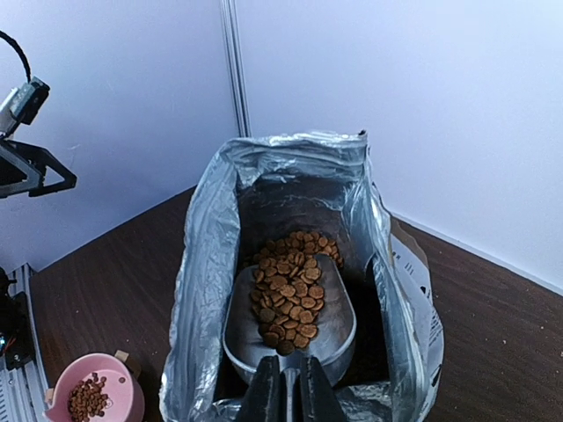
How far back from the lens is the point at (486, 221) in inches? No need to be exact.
Roughly 19 inches
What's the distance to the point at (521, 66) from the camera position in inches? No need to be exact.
Roughly 13 inches
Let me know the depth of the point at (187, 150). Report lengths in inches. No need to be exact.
Roughly 31 inches
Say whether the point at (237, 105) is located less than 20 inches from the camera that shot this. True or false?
False
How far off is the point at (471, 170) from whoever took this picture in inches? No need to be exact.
Roughly 18 inches
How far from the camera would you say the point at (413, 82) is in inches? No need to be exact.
Roughly 19 inches
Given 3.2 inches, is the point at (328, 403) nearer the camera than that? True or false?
True
